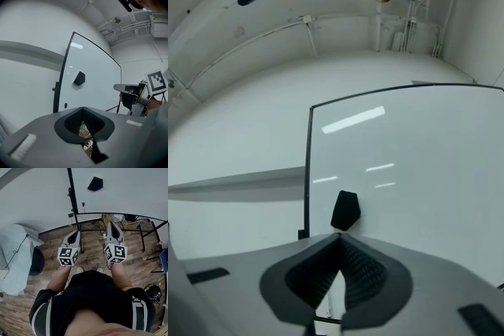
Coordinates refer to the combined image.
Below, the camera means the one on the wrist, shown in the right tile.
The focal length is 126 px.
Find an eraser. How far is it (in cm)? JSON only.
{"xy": [345, 209], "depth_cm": 36.5}
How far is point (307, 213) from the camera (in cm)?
41.4
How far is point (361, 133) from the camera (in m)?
0.473
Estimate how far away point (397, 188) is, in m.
0.368
